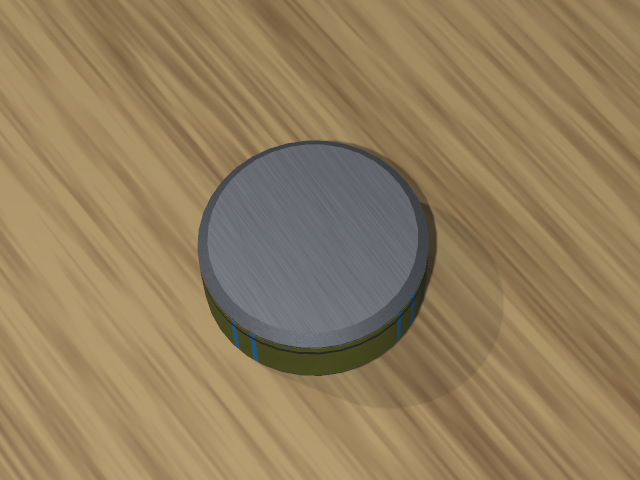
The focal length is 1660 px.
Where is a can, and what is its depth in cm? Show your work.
Pixel: (313, 257)
Edges: (313, 141), (313, 375)
Size in the image = 375 − 141 = 234 px
Real size ≈ 8.8 cm
Distance = focal length × real size ÷ size in the image = 1660 × 8.8 ÷ 234 = 62.4 cm
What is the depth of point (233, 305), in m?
0.594
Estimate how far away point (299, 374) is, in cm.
61.3
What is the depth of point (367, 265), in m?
0.599
